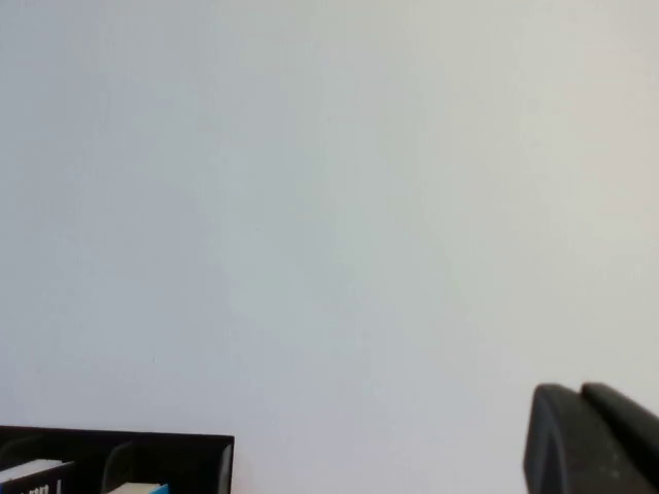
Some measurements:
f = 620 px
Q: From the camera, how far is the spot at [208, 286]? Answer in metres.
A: Around 0.576 meters
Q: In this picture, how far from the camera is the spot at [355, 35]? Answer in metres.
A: Around 0.582 meters
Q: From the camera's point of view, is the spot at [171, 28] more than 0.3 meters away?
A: Yes
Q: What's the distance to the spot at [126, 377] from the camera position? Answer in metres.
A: Around 0.574 meters
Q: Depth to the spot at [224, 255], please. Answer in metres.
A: Around 0.578 meters
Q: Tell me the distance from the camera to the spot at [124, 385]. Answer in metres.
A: Around 0.574 meters
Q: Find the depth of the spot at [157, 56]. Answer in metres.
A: Around 0.587 meters
